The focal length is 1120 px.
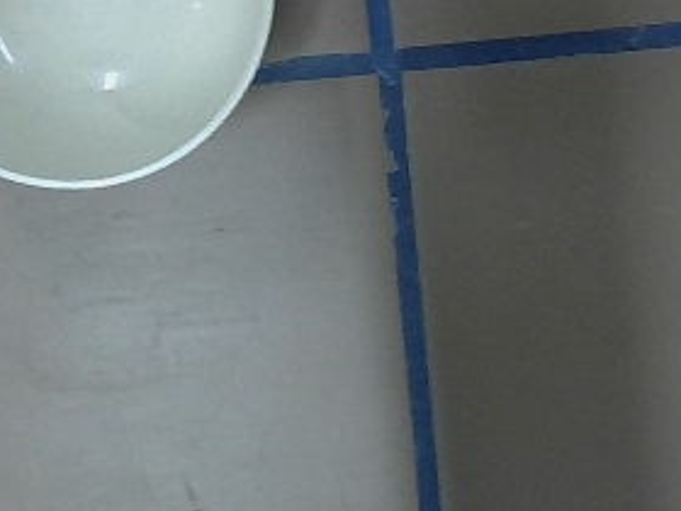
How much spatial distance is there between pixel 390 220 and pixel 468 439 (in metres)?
0.099

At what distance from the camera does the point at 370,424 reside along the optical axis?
1.553ft

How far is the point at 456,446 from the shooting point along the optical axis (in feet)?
1.556

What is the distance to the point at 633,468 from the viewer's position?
47.4cm

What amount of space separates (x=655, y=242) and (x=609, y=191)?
0.093 ft

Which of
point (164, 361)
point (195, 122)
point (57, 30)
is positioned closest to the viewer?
point (195, 122)

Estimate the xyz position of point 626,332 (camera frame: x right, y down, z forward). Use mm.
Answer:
(116, 31, 460)

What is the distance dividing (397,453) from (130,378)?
4.58 inches

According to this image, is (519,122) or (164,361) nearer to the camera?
(519,122)

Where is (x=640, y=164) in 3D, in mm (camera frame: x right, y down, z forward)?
(118, -36, 442)

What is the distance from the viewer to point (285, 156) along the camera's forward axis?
447 mm

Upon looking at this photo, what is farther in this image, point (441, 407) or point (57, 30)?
point (441, 407)

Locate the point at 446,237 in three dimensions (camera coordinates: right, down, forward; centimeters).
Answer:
(4.2, -0.7, 45.2)

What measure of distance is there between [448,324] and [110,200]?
0.480 feet

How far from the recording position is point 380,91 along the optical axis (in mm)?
439

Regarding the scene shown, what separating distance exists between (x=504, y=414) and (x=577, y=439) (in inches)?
1.27

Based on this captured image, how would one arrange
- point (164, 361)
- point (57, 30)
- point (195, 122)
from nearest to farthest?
point (195, 122) < point (57, 30) < point (164, 361)

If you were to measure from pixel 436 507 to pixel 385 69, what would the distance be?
186 millimetres

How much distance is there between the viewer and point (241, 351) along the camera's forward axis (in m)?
0.467

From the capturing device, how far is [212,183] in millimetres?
451

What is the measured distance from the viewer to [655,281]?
45.4 centimetres

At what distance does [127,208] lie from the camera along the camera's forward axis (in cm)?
45.5
